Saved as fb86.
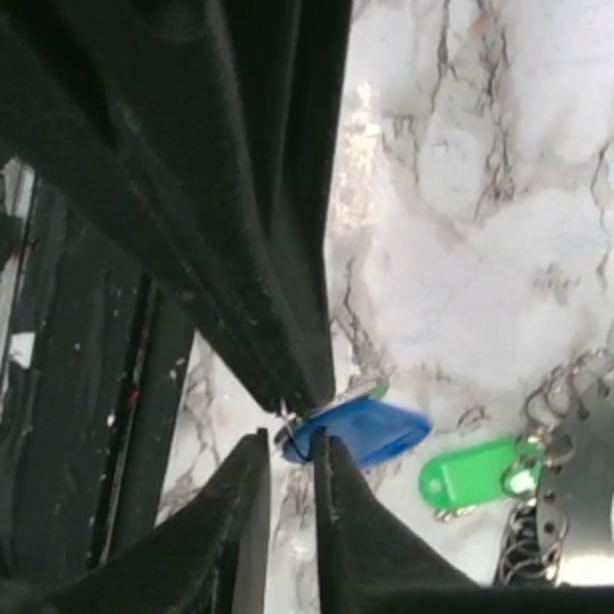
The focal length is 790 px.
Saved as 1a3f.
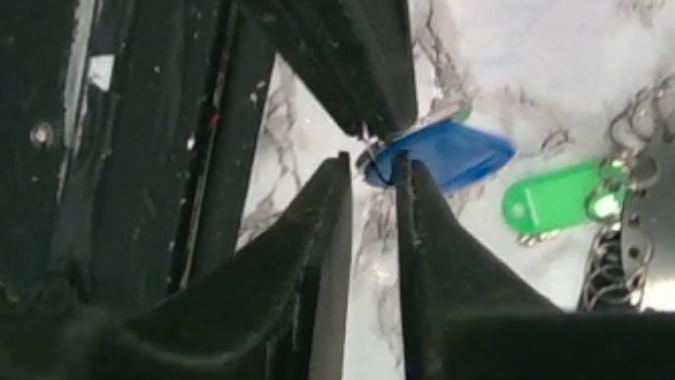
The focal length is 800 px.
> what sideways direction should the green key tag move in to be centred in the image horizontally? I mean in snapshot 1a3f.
left
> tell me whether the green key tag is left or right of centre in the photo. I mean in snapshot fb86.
right
